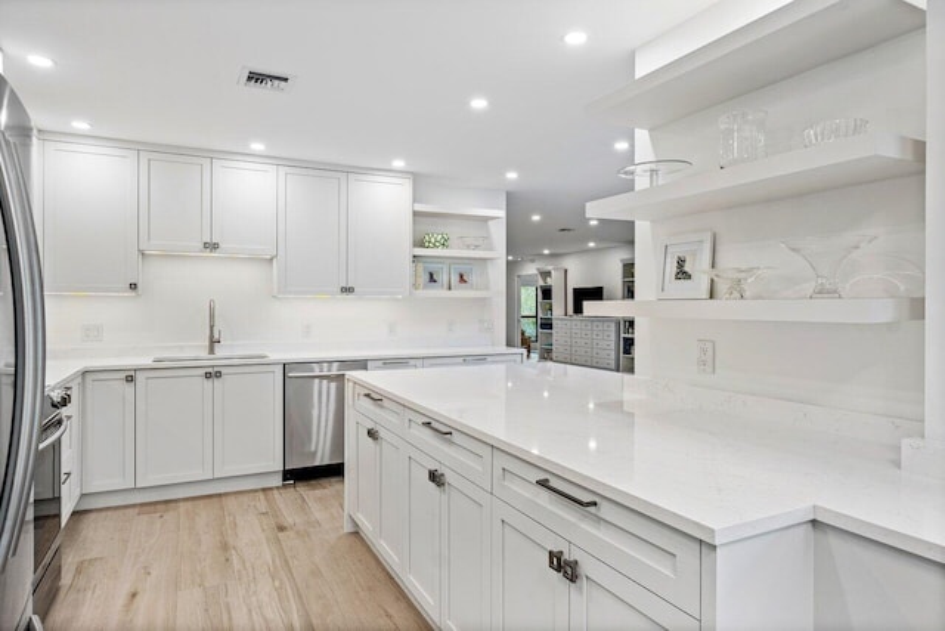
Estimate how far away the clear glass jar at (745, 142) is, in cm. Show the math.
Edges: (741, 109), (741, 162)
Real size ≈ 16.8 cm
Size in pixels = 162 − 109 = 53 px
Focal length ≈ 580 px
Distance from the camera = focal length × real size / size in pixels = 580 × 16.8 / 53 = 183.8 cm
